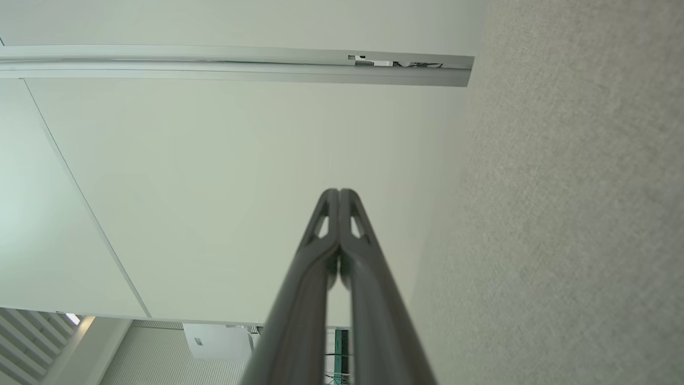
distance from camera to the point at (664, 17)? 0.120 metres
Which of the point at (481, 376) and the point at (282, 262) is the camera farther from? The point at (282, 262)
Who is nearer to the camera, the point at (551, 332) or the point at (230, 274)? The point at (551, 332)
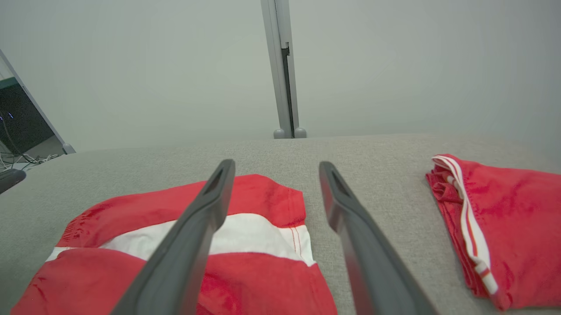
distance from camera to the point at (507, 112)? 0.564 metres
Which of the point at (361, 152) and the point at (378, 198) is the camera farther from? The point at (361, 152)
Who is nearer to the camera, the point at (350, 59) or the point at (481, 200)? The point at (481, 200)
